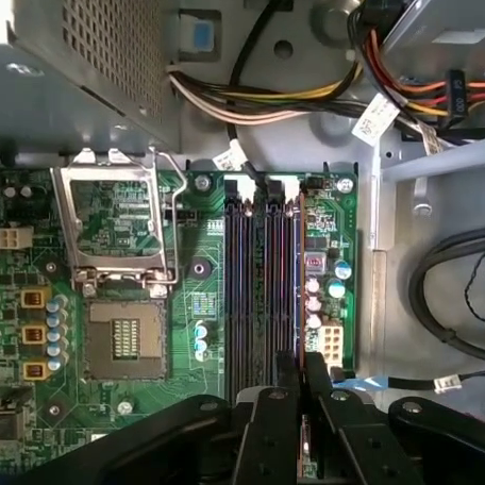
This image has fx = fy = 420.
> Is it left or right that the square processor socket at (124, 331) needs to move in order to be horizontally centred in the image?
right
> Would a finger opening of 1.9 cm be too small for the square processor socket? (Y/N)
Y
